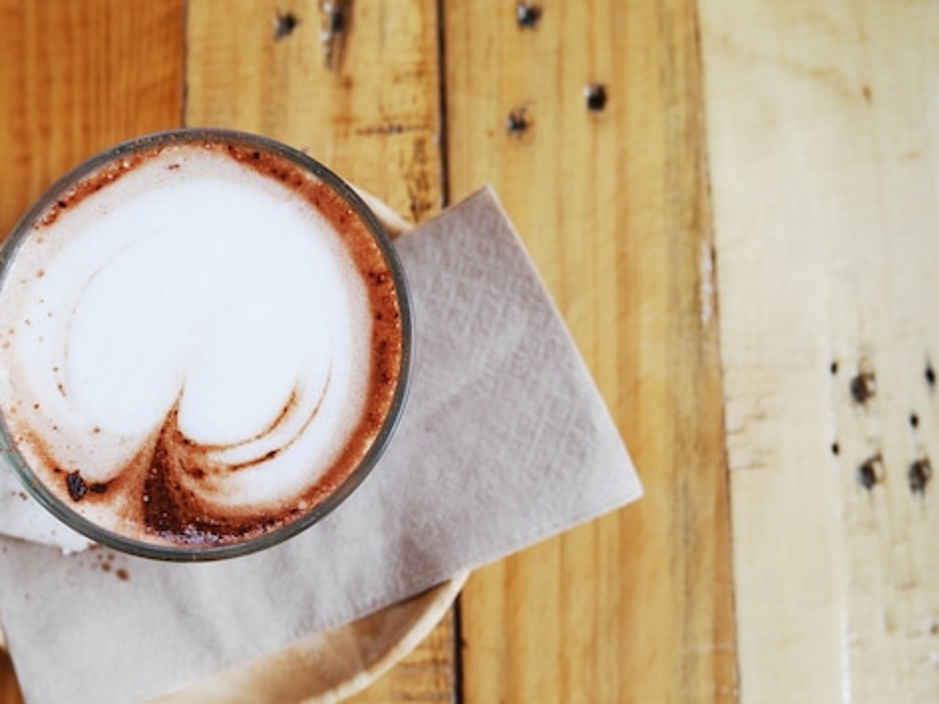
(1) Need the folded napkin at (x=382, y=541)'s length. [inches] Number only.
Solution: 5.9
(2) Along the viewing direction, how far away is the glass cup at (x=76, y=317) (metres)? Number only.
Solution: 0.353
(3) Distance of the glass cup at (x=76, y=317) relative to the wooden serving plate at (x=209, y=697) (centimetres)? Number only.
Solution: 10.1
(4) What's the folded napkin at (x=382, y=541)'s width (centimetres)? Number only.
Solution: 8.3
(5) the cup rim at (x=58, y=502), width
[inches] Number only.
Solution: 3.5
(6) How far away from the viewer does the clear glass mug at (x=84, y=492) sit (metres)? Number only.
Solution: 0.353
